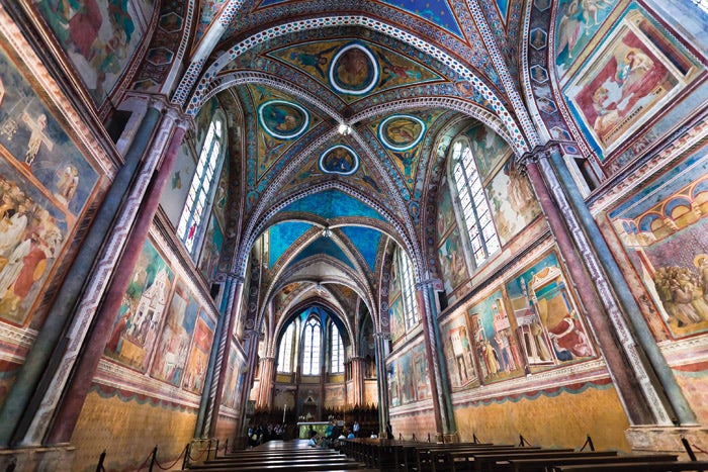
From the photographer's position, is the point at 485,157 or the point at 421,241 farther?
the point at 421,241

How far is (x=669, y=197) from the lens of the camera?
5.59 m

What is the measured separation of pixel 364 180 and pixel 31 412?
541 inches

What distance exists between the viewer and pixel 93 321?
474cm

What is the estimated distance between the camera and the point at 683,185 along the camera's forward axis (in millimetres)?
5391

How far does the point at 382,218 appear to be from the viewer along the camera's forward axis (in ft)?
56.4

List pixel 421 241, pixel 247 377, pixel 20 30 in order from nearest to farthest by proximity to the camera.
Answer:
pixel 20 30 < pixel 421 241 < pixel 247 377

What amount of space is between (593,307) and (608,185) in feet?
8.10

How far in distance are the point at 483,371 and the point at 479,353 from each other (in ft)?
1.82

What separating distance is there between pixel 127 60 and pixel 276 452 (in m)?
9.79

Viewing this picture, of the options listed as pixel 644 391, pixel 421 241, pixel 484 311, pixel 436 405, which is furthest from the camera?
pixel 421 241

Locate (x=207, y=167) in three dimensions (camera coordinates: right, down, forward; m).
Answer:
(-4.83, -2.27, 10.77)

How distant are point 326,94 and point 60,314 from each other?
10.8 metres

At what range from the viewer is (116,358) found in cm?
603

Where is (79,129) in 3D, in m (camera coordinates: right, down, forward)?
(-4.03, -1.56, 4.79)

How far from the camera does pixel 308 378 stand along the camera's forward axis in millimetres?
31141

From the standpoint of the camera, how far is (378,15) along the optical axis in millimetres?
10273

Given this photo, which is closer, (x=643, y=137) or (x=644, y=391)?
(x=644, y=391)

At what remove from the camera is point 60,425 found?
4043mm

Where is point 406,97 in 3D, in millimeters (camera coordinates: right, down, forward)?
(1919, -5106, 12023)

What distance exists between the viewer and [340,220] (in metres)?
18.5

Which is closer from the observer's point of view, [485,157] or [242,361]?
[485,157]

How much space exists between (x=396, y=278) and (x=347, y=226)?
435 centimetres
